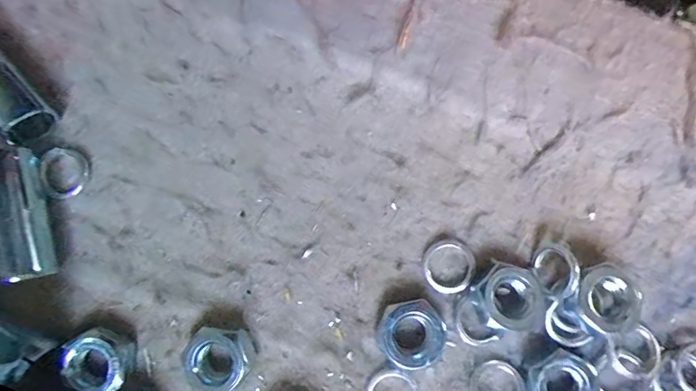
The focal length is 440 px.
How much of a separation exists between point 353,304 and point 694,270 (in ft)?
0.295

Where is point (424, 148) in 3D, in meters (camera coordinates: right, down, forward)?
(0.021, -0.013, 0.120)

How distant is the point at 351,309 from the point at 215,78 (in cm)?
7.3

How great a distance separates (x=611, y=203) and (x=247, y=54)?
106mm

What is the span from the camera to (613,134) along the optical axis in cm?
11.5

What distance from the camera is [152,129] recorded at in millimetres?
120

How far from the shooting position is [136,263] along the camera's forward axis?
118 millimetres

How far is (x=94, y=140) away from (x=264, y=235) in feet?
0.176

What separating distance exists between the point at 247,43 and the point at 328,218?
0.052 meters

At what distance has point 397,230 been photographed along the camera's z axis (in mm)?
119

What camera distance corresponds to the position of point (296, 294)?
117 mm

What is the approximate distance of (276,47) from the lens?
0.389ft

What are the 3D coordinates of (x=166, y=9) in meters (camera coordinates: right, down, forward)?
(-0.049, -0.050, 0.118)

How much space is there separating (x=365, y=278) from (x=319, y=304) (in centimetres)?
1.4

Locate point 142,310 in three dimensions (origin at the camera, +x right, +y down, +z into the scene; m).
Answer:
(-0.055, 0.031, 0.118)

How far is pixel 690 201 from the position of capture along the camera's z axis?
0.115 m

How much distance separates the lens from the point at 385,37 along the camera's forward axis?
4.64 inches

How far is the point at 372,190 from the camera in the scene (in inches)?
4.73
